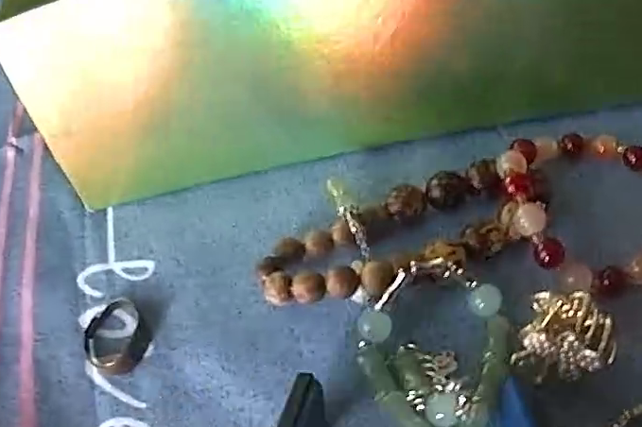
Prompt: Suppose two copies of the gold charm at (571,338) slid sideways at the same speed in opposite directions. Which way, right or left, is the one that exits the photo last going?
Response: Left

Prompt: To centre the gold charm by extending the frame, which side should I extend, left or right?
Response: Right

